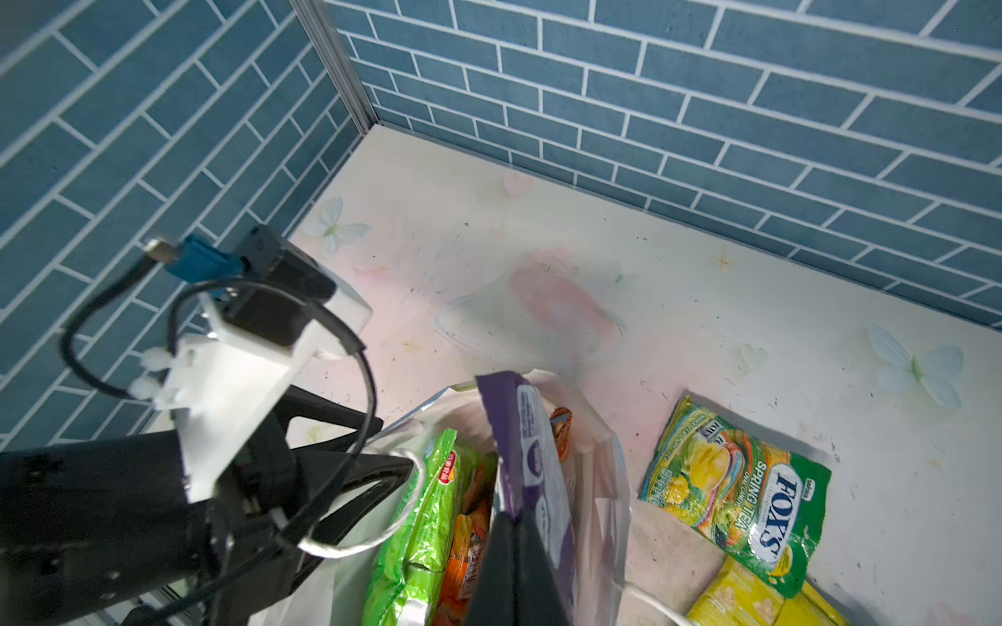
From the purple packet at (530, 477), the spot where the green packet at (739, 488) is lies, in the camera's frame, 24.4 cm to the right, 12.5 cm down and 28.2 cm forward.
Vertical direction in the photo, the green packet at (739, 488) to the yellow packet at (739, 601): down.
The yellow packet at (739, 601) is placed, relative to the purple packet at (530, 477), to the right in this shot.
